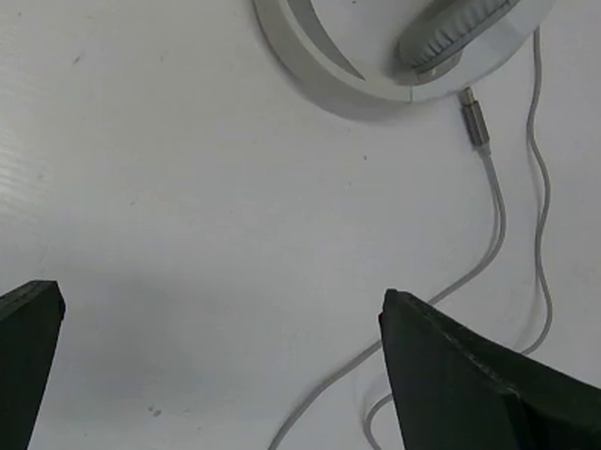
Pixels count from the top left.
**Next: the spot at (371,131) or the spot at (0,215), which is closer to the camera?**
the spot at (0,215)

**Next: the spot at (504,258) or the spot at (319,354), which is closer to the camera?**
the spot at (319,354)

**Not the pixel distance, the real one: how far is the spot at (212,409) from the spot at (319,354)?**
84 mm

**Depth to the spot at (212,409), please.**
376 mm

**depth from camera for the spot at (295,365)**
406 mm

